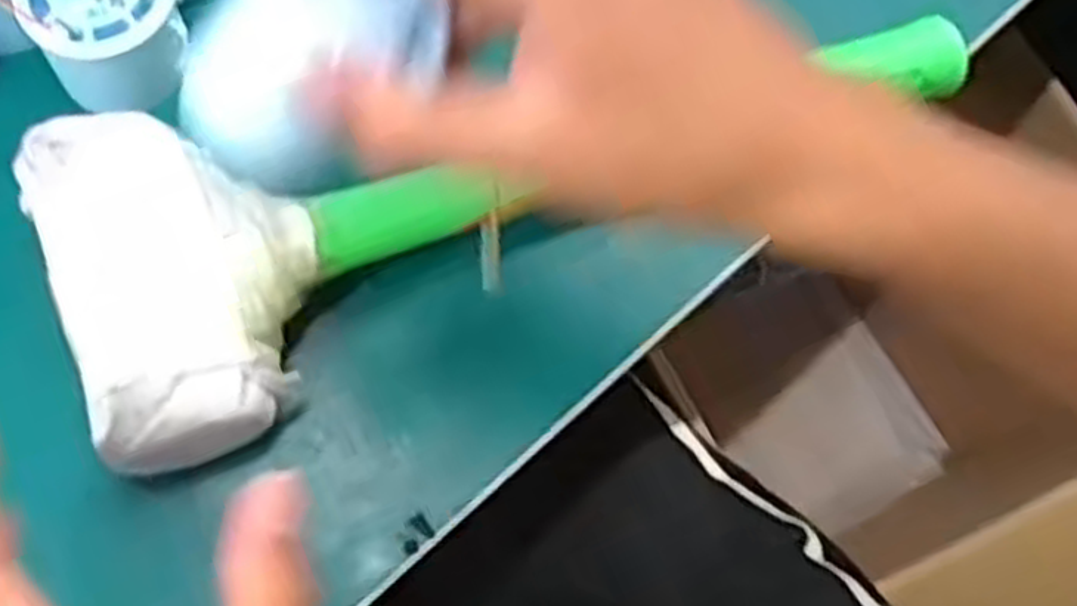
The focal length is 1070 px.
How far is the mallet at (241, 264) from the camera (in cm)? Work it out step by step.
Edge pixels: (10, 174), (971, 65)
True span ~ 33.5 cm
Apparent span = sqrt((971 - 10)**2 + (174 - 65)**2) = 967 px
Depth = focal length * true span / apparent span = 1070 * 33.5 / 967 = 37.1 cm
